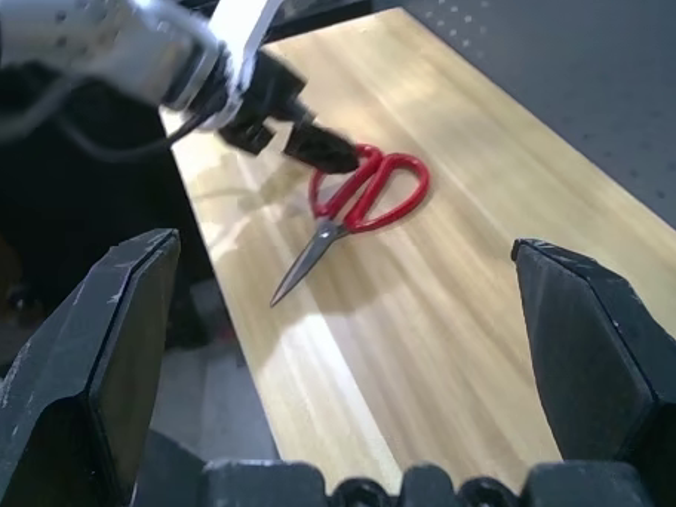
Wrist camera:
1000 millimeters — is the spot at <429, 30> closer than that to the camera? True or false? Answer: true
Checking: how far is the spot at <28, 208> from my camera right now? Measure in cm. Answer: approximately 85.8 centimeters
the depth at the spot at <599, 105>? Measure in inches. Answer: approximately 16.5 inches
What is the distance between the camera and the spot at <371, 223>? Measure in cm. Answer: approximately 41.4 centimeters
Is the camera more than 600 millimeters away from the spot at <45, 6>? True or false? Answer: false
